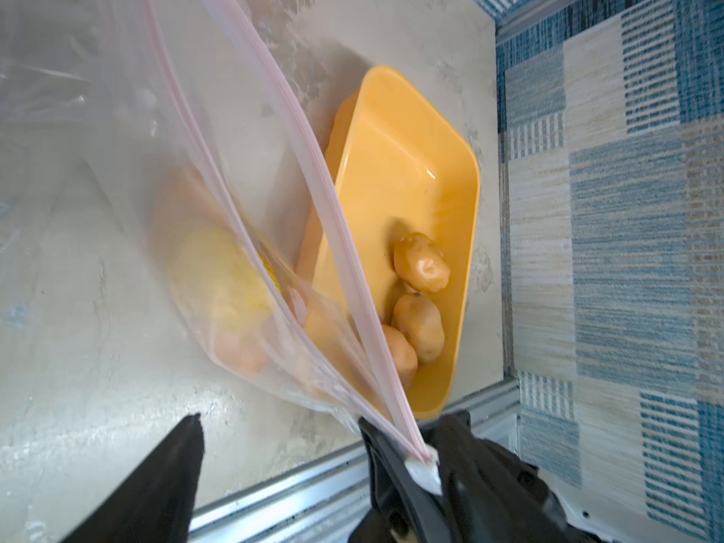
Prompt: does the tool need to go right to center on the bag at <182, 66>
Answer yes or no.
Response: no

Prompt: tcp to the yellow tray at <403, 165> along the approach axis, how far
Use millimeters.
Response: 412 millimeters

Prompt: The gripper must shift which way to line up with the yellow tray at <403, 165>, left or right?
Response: right

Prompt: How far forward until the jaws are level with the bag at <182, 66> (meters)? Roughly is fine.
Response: 0.28 meters

